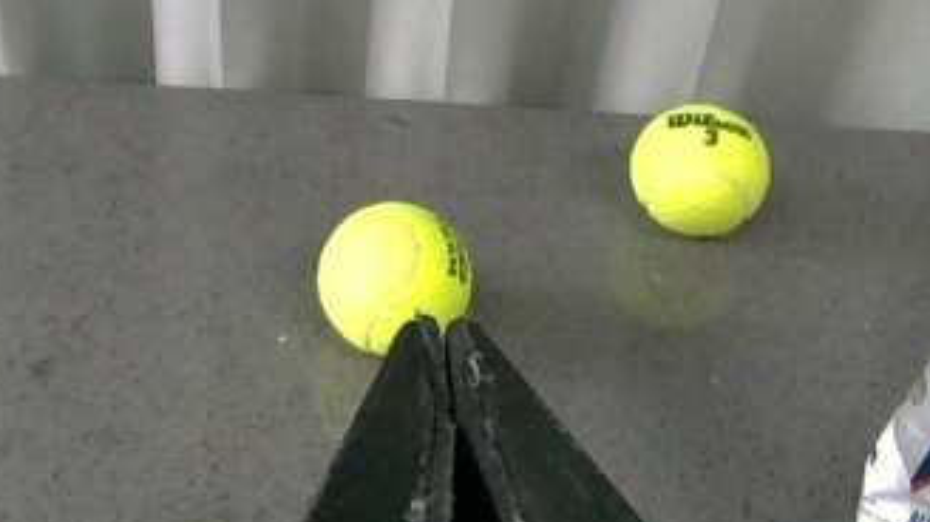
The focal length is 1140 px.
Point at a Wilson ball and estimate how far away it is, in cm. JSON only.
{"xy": [701, 168], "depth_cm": 56.8}
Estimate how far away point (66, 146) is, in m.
0.643
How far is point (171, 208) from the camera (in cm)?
59.6
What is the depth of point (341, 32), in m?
0.708
